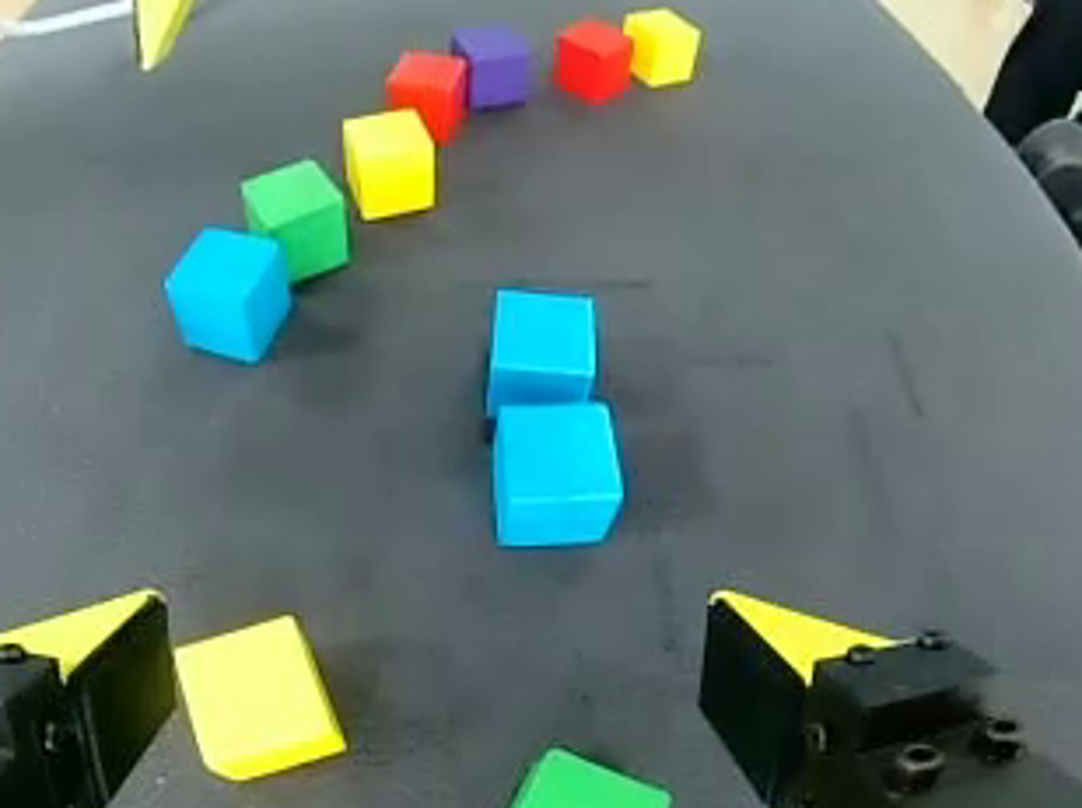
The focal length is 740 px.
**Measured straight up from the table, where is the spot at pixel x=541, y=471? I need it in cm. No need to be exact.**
3

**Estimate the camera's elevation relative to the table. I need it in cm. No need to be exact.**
19

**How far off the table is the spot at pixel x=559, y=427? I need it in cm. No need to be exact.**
3

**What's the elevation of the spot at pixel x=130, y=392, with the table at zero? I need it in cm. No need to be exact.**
0

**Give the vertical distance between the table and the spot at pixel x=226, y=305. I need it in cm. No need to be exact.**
3

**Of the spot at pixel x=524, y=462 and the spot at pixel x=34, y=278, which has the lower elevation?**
spot at pixel x=34, y=278

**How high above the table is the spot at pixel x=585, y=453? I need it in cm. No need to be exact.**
3

